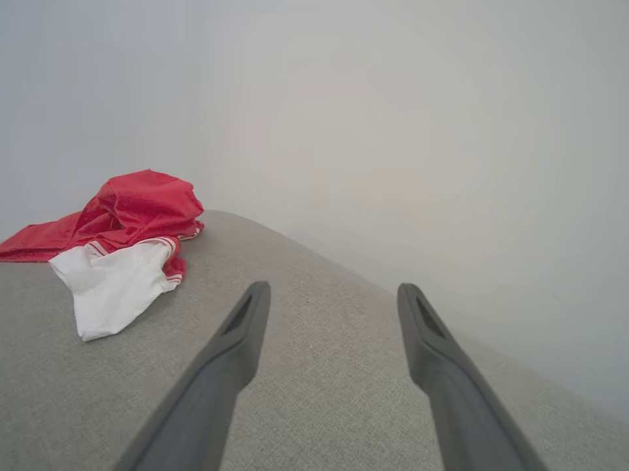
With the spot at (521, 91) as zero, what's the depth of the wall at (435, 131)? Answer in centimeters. 8.8 centimetres
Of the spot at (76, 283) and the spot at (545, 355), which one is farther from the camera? The spot at (545, 355)
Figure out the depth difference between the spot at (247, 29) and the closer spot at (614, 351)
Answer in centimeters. 30.1 centimetres
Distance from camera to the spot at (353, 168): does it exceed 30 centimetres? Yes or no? Yes
